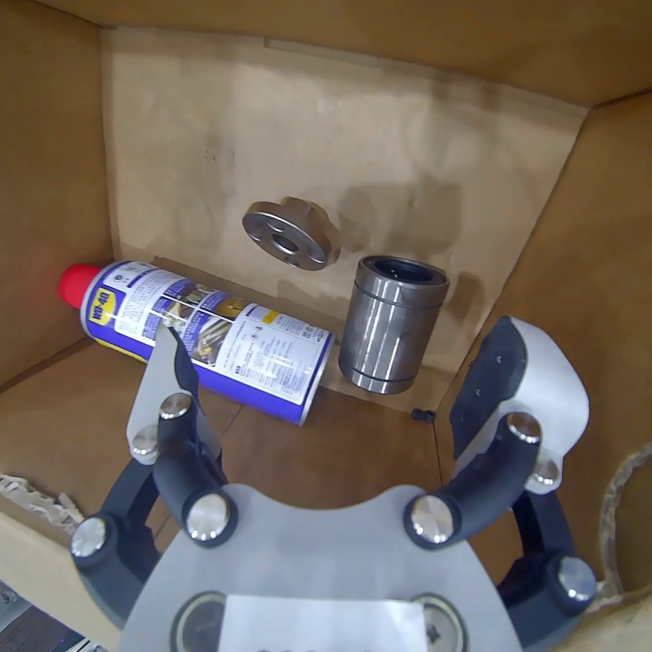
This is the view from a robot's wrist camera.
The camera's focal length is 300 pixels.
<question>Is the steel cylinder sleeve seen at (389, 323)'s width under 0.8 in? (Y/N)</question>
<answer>N</answer>
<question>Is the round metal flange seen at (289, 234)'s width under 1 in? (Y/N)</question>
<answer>N</answer>
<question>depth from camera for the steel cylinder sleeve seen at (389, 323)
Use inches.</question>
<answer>6.2 in</answer>
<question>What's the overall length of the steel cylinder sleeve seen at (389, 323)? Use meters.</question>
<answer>0.082 m</answer>
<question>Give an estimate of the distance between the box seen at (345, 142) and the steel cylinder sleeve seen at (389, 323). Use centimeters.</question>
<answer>10.8 cm</answer>
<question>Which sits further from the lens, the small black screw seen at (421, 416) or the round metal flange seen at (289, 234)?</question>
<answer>the small black screw</answer>
